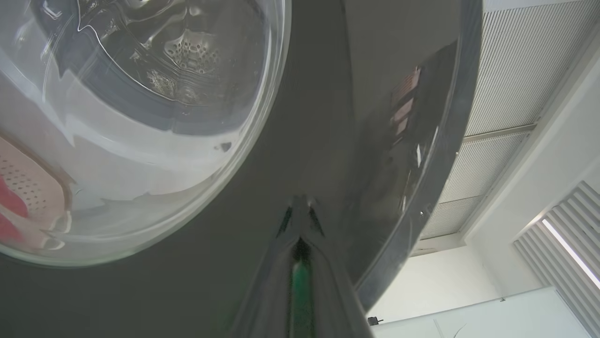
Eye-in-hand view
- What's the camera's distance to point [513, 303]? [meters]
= 1.43
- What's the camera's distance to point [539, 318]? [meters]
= 1.37
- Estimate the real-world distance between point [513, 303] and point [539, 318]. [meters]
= 0.15
